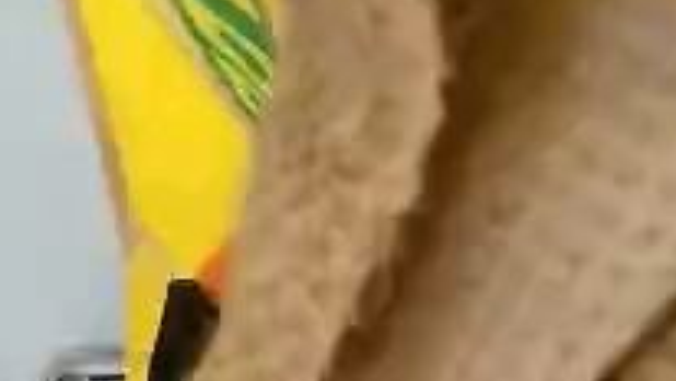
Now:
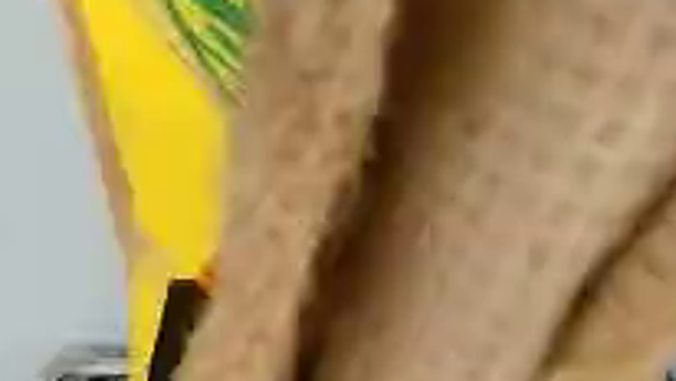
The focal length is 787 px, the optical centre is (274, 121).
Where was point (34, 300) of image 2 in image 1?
out of view
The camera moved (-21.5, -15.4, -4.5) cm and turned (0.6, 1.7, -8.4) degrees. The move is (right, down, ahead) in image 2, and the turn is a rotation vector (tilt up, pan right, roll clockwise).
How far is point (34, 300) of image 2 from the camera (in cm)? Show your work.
In image 1: out of view, so can't triangulate
Estimated depth ≈ 127.3 cm
